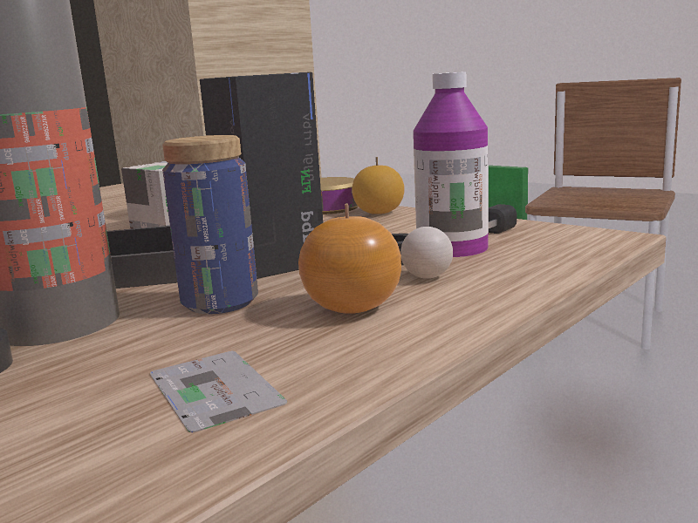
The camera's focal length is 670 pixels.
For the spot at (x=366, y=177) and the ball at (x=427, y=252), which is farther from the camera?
spot at (x=366, y=177)
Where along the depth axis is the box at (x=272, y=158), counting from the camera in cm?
56.3
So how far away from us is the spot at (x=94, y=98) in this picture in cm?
247.5
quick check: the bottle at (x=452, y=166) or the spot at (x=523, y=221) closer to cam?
bottle at (x=452, y=166)
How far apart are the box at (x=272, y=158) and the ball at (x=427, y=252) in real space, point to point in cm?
15.3
